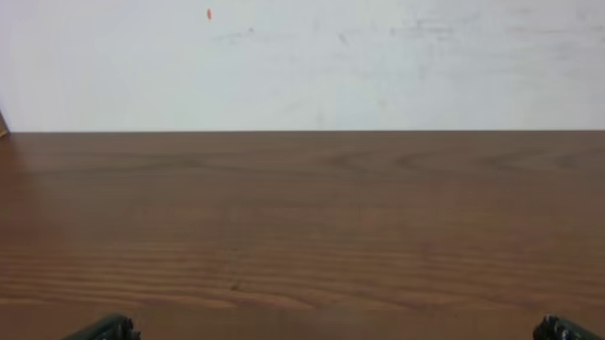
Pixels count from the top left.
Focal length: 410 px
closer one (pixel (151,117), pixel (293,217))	pixel (293,217)
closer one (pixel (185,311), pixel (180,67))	pixel (185,311)
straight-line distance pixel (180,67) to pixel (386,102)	29.8 cm
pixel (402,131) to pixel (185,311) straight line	41.0 cm
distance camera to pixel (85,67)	63.3 cm
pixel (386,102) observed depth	59.4 cm
